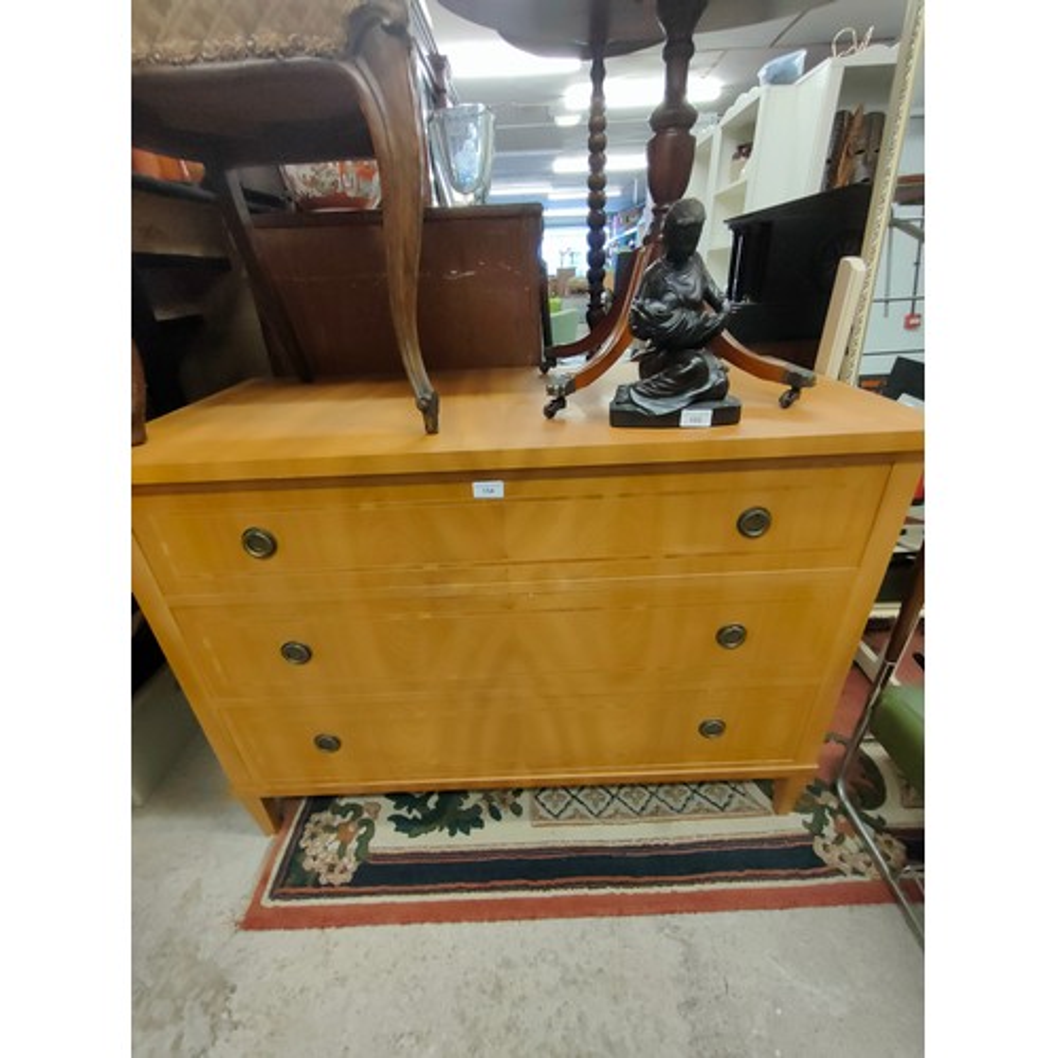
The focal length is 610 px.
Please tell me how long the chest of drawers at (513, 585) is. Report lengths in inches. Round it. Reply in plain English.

A ruler laid along the chest of drawers at (513, 585) would read about 44 in.

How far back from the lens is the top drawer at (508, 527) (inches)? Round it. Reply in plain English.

The top drawer at (508, 527) is at a depth of 34 in.

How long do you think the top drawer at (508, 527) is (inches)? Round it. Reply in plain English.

In the real world, the longest dimension of the top drawer at (508, 527) is about 41 in.

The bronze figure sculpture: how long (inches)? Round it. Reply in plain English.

In the real world, the longest dimension of the bronze figure sculpture is about 12 in.

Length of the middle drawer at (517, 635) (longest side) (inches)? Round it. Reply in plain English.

The longest measurement of the middle drawer at (517, 635) is around 40 in.

